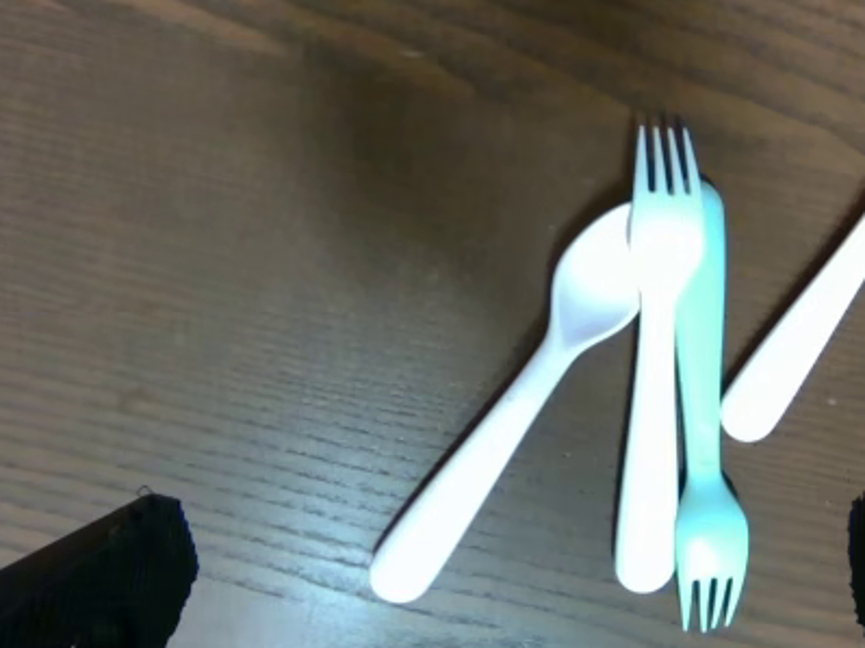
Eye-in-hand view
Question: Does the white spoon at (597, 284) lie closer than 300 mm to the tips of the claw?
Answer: Yes.

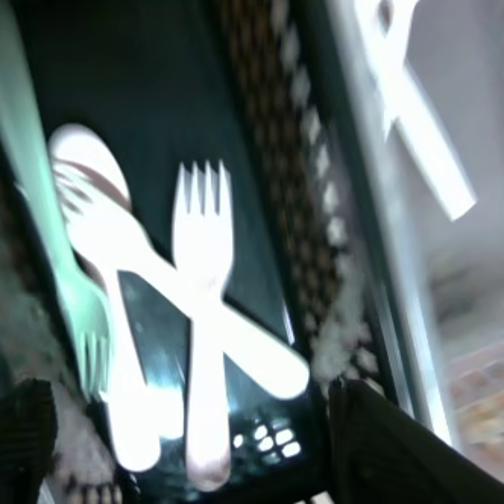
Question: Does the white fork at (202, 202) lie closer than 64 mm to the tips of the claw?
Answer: No.

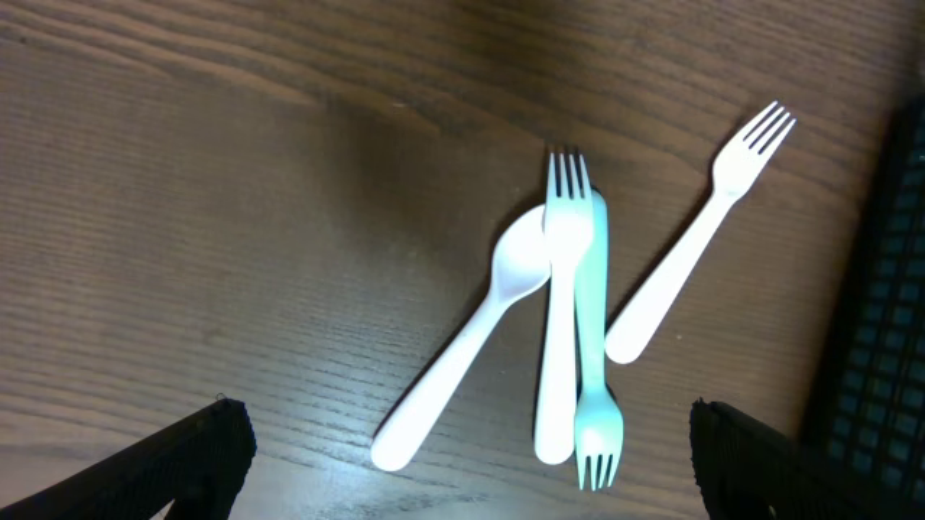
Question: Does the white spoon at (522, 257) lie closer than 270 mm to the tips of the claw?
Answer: Yes.

